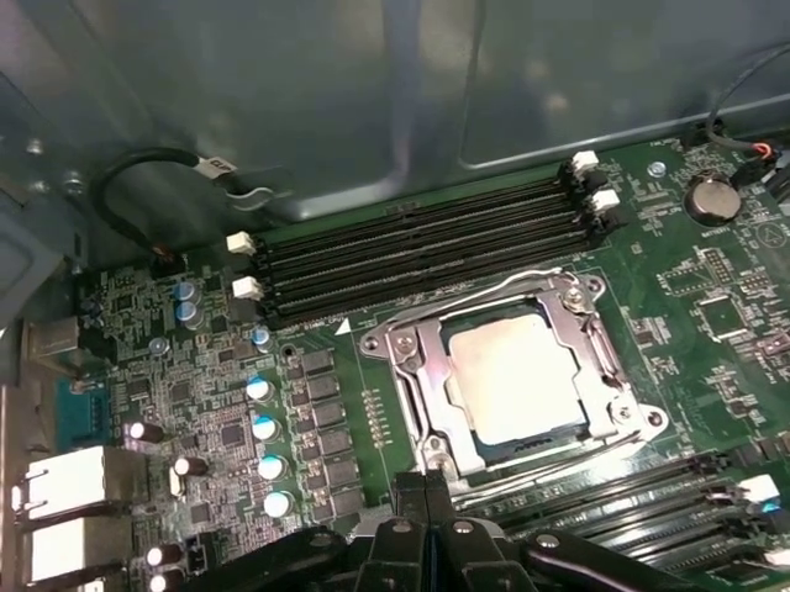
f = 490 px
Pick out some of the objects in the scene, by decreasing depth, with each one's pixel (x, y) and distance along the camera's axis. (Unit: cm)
black RAM slot: [406, 216]; 21.0 cm
black cable: [726, 142]; 21.0 cm
cylindrical capacitor: [710, 200]; 20.9 cm
black RAM slot: [452, 230]; 20.8 cm
black RAM slot: [435, 254]; 20.4 cm
black RAM slot: [341, 299]; 19.7 cm
green computer motherboard: [695, 316]; 19.5 cm
cylindrical capacitor: [183, 291]; 19.4 cm
cylindrical capacitor: [188, 313]; 19.1 cm
cylindrical capacitor: [261, 337]; 18.6 cm
cylindrical capacitor: [258, 389]; 17.9 cm
cylindrical capacitor: [264, 428]; 17.3 cm
cylindrical capacitor: [146, 432]; 17.1 cm
black RAM slot: [701, 464]; 16.9 cm
cylindrical capacitor: [270, 466]; 16.8 cm
cylindrical capacitor: [184, 465]; 16.6 cm
cylindrical capacitor: [277, 505]; 16.4 cm
cylindrical capacitor: [169, 553]; 15.8 cm

